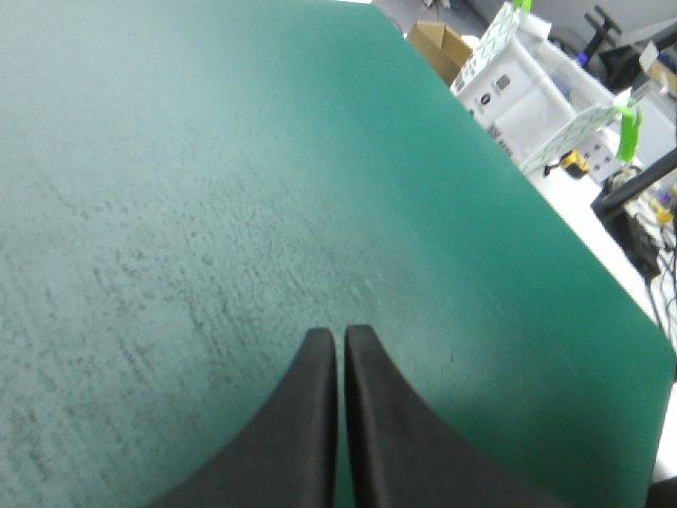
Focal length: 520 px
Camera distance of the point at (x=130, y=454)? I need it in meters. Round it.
0.29 m.
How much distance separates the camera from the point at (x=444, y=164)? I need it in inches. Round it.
29 in.
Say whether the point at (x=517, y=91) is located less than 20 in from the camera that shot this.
No.
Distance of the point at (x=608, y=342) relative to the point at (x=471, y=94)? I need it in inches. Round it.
25 in.
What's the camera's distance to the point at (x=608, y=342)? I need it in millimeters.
672 mm.
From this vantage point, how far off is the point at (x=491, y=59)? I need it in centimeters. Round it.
110 cm.
